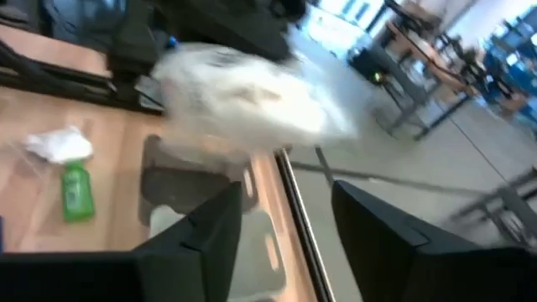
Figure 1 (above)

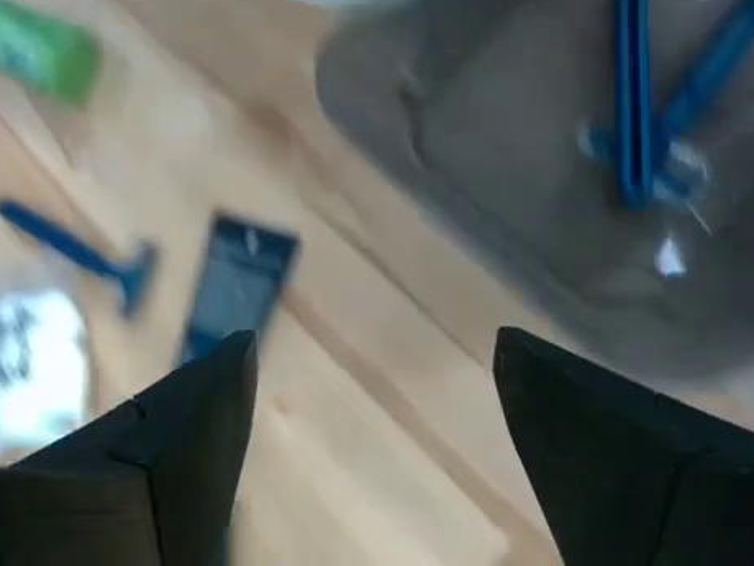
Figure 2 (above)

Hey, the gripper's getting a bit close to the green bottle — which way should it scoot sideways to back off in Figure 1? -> Right.
